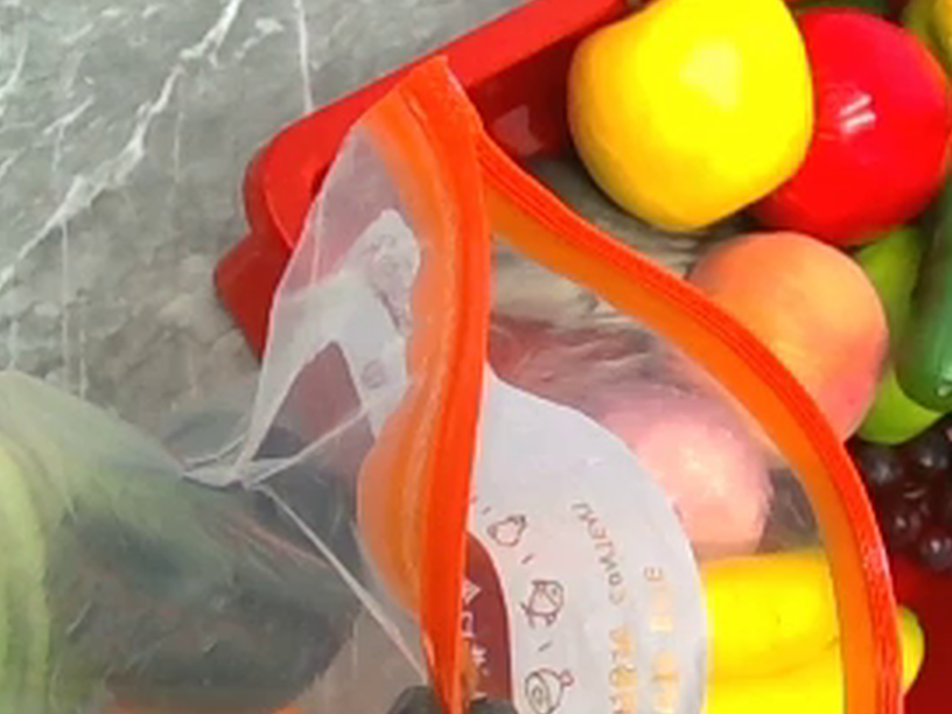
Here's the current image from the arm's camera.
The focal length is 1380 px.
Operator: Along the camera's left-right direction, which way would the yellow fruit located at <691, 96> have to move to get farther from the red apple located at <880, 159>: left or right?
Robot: Left.
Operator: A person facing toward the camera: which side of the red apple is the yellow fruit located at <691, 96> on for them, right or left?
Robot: Right.
